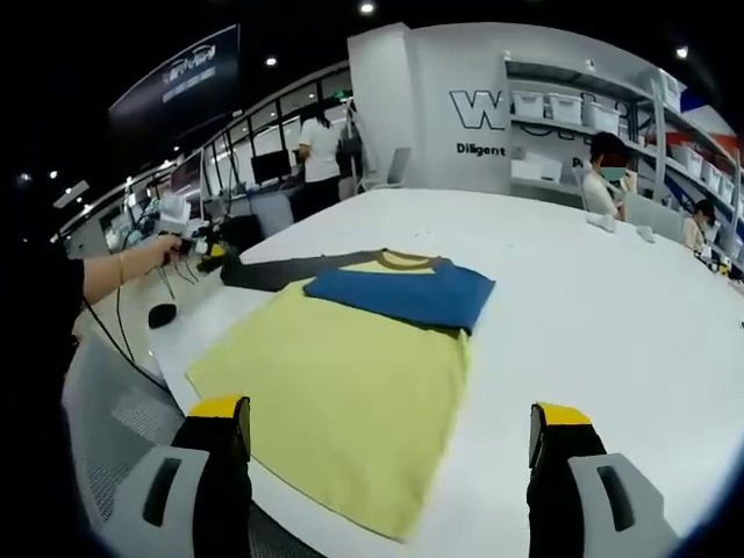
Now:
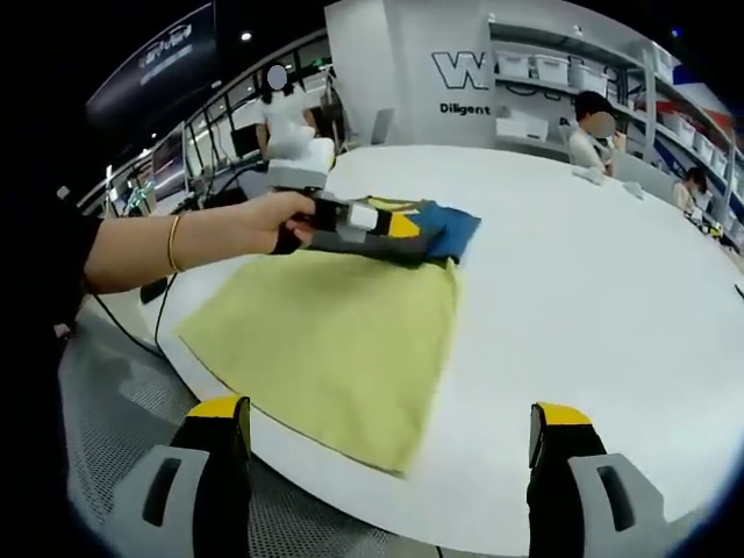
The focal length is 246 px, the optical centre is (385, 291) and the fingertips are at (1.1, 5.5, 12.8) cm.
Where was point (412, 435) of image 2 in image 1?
[414, 506]
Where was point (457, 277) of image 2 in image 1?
[468, 350]
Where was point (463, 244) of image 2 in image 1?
[476, 311]
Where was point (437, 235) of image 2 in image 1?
[451, 299]
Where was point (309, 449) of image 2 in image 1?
[313, 509]
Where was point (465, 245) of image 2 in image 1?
[478, 313]
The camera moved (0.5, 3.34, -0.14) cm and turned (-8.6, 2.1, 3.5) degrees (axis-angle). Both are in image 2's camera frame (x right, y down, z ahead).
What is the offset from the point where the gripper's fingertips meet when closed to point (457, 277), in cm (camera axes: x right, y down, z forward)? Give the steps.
In image 1: (468, 350)
Lens distortion: too large to triangulate
Estimated depth: about 27.9 cm
Right of the camera: about 8.4 cm
Down from the camera: about -1.6 cm
Offset = (right, down, depth) - fingertips = (8.4, -1.6, 27.9) - (1.1, 5.5, 12.8) = (7.3, -7.1, 15.1) cm
Is that point where the fingertips would close? no
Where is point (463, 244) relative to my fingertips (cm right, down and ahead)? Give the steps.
In image 1: (476, 311)
Lens distortion: too large to triangulate
Estimated depth: about 32.0 cm
Right of the camera: about 10.6 cm
Down from the camera: about -6.4 cm
Offset = (right, down, depth) - fingertips = (10.6, -6.4, 32.0) - (1.1, 5.5, 12.8) = (9.5, -11.9, 19.2) cm
Is that point where the fingertips would close? no
